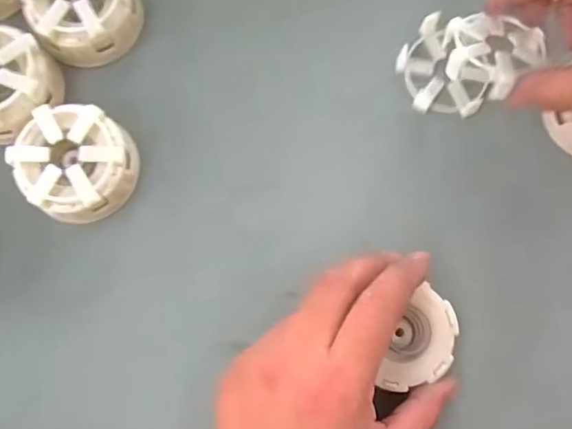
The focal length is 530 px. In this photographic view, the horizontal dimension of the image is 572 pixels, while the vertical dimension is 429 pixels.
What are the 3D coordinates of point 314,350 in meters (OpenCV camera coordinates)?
(0.013, 0.062, 0.232)

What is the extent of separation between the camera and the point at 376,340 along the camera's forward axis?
232 millimetres

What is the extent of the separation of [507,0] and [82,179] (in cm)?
24.5

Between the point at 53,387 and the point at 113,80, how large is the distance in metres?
0.182

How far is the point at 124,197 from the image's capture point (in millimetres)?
304

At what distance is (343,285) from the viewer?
255 mm

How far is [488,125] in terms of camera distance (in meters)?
0.316

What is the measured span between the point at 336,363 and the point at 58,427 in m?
0.169

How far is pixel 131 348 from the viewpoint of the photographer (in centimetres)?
30.3

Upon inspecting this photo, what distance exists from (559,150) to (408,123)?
0.300 ft

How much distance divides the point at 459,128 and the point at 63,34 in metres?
0.231

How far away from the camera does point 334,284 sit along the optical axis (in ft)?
0.836

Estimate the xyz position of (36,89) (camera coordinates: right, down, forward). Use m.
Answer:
(-0.135, -0.066, 0.300)

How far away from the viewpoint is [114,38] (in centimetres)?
31.5

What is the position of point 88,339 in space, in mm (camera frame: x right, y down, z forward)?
(-115, 74, 305)

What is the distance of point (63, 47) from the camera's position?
312mm

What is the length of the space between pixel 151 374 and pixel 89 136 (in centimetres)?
13.7

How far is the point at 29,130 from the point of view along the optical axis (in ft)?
0.983
